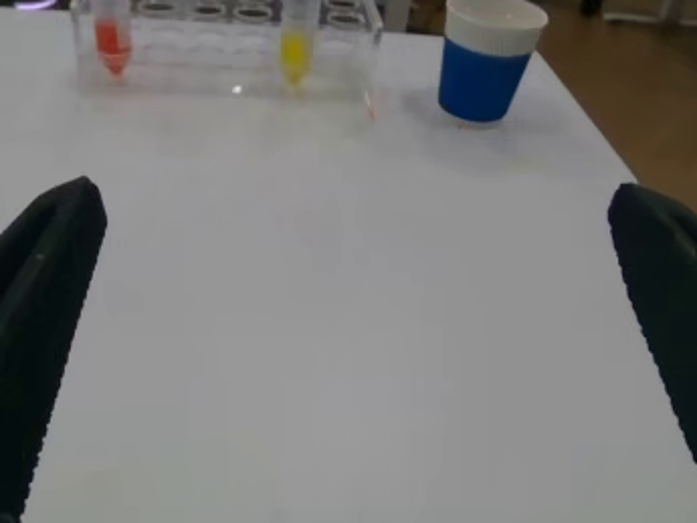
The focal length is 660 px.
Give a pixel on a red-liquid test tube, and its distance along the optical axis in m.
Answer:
[106,25], 0.488 m

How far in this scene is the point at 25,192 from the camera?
415 millimetres

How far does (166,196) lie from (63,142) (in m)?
0.101

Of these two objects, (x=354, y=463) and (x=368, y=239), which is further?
(x=368, y=239)

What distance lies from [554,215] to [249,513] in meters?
0.301

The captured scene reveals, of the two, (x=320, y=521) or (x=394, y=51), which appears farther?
(x=394, y=51)

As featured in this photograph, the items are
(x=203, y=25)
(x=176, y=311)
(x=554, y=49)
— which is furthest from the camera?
(x=554, y=49)

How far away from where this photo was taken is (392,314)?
14.81 inches

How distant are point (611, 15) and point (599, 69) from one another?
631 millimetres

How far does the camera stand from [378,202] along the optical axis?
454 mm

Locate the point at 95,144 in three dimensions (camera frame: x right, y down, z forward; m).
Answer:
(-0.184, -0.085, 0.464)

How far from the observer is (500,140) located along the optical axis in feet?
1.768

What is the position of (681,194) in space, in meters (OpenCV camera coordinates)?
(0.941, -0.191, 1.904)

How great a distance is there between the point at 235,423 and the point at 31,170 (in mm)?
246

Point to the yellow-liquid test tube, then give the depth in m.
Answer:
(297, 17), 0.505 m

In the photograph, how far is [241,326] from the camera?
35.4cm

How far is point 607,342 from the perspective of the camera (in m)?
0.382

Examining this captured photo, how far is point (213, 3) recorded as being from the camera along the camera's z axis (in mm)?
542

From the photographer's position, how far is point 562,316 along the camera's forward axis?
0.393 m
